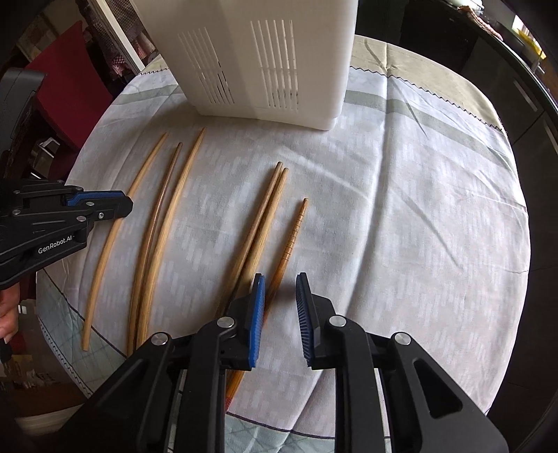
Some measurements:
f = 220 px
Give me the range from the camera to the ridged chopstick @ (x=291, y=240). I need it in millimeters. 135
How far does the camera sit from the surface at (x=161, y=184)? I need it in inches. 6.4
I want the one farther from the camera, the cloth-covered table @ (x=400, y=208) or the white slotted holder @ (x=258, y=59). cloth-covered table
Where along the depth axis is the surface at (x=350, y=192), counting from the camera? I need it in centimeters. 14.1
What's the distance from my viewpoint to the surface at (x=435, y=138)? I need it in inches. 5.8
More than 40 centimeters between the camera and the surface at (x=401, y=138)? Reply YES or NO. NO.
